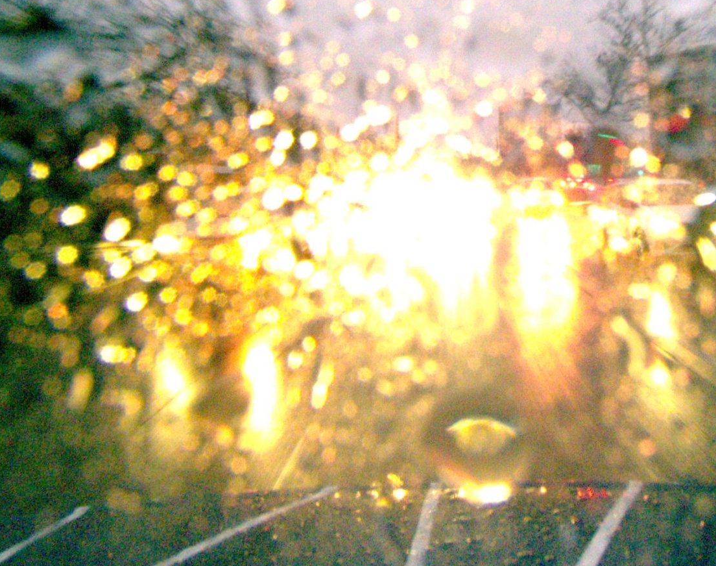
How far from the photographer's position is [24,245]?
10591 mm

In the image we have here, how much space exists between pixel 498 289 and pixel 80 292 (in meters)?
6.55

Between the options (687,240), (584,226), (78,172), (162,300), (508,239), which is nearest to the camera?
(162,300)

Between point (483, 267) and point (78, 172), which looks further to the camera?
point (78, 172)

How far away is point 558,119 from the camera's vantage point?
132 ft

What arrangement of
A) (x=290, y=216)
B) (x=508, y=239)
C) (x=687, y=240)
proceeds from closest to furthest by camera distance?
(x=290, y=216), (x=687, y=240), (x=508, y=239)

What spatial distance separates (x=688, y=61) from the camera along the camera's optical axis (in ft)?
81.0

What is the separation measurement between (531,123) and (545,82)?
3784cm

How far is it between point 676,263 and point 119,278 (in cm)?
1020

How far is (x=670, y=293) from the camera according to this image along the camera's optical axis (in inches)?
411

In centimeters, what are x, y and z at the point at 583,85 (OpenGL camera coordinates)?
(1489, 1281, -3555)

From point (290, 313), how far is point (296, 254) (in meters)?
1.93

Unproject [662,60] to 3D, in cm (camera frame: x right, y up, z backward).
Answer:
(1371, 981, -2360)

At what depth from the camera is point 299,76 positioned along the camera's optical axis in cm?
3849

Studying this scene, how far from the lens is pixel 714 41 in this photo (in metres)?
24.9

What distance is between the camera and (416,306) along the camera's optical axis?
26.9 ft

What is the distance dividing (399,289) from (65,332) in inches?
177

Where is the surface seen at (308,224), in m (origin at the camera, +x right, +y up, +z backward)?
(-0.83, 1.13, -11.29)

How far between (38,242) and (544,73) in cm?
3220

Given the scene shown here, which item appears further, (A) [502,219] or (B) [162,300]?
(A) [502,219]

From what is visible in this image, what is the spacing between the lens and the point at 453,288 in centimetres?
926

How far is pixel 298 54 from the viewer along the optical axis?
38.5m

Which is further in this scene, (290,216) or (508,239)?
(508,239)
